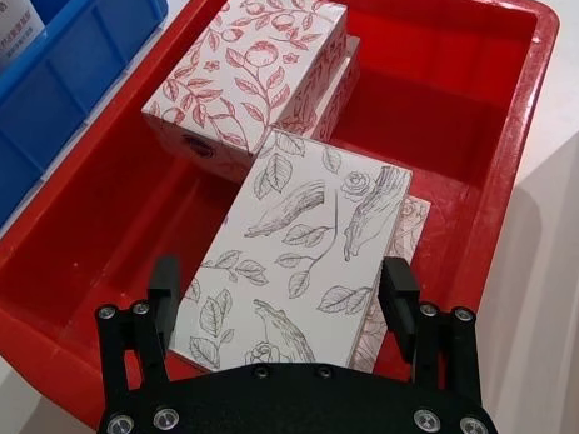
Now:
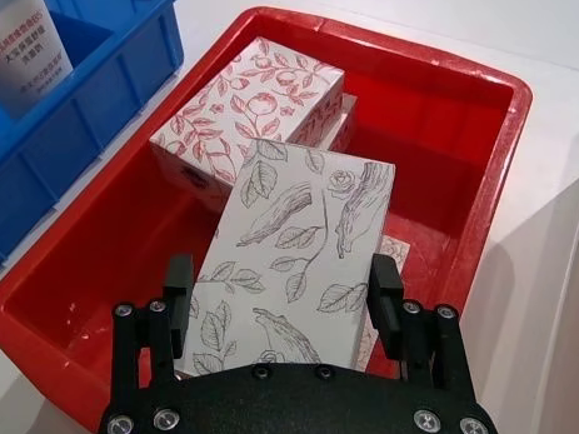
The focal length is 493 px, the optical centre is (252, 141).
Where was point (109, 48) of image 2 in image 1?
[81, 2]
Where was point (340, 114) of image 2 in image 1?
[344, 57]
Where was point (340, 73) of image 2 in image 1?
[343, 9]
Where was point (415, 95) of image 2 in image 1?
[424, 31]
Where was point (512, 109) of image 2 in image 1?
[536, 39]
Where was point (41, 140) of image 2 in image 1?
[17, 109]
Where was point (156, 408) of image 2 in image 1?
on the gripper
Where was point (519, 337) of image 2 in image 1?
[546, 285]
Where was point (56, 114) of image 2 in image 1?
[30, 79]
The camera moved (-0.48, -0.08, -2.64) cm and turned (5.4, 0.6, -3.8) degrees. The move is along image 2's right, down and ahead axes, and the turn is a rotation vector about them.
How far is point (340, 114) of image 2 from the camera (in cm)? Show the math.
In image 1: (344, 57)
Lens distortion: small
Corrected for the turn = (344, 57) rotated by (-5.4, -0.6, 3.8) degrees = (341, 110)
Shift in y = 110 - 114 = -4 px, too small to triangulate
Depth by eye ≈ 31.1 cm
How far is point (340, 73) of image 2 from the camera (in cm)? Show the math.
In image 1: (343, 9)
Lens distortion: small
Corrected for the turn = (343, 9) rotated by (-5.4, -0.6, 3.8) degrees = (343, 64)
Shift in y = 64 - 73 = -9 px, too small to triangulate
Depth by eye ≈ 28.3 cm
